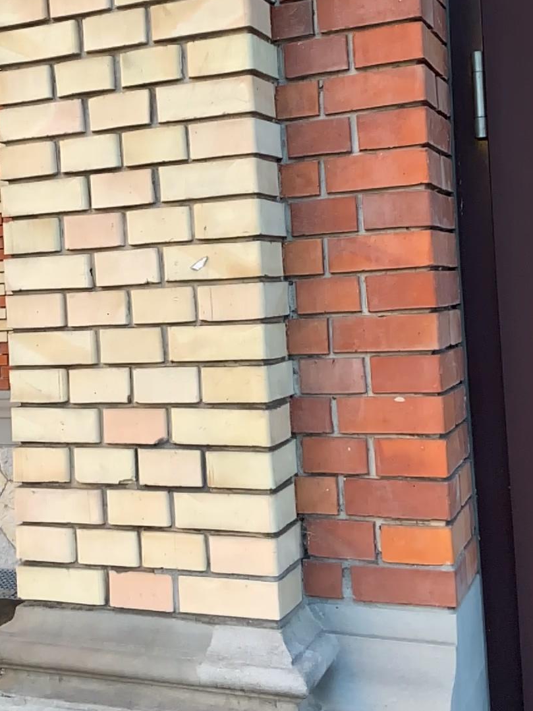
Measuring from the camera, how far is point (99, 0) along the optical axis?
1.78 m

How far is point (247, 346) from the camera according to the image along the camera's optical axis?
1.77m

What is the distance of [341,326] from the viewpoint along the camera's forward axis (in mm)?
1823

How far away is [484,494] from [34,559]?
0.82 m

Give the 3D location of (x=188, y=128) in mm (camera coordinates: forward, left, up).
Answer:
(1744, 132, 382)

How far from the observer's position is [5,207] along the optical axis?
74.1 inches

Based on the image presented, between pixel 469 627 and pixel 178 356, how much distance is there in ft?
2.16

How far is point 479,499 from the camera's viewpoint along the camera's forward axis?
197 cm

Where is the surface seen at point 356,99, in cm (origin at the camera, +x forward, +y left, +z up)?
(177, -15, 44)

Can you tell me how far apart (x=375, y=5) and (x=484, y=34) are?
276 millimetres

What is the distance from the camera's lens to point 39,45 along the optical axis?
6.00 ft

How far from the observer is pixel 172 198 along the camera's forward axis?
177 cm

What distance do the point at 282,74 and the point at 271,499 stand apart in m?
0.73

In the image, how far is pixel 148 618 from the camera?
184cm

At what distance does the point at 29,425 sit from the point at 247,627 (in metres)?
0.52

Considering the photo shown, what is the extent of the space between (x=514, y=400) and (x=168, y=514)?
0.67m

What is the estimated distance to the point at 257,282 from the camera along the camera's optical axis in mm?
1793

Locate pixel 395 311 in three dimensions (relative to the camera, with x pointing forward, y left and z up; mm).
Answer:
(1790, -217, 75)
